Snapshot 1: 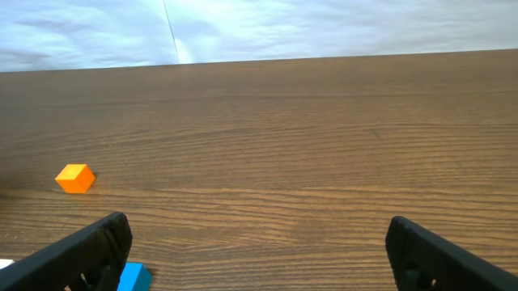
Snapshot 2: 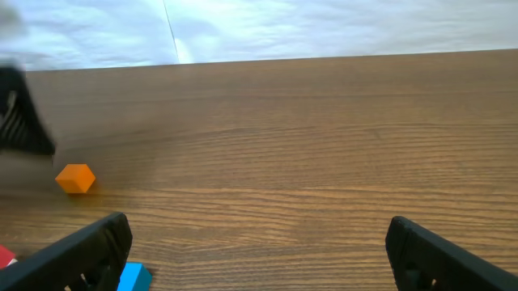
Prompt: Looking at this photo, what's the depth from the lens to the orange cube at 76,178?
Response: 12.7 inches

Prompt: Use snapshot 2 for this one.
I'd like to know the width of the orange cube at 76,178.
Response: 1.6 inches

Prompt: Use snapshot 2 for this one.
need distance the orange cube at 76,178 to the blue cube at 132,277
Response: 6.8 inches

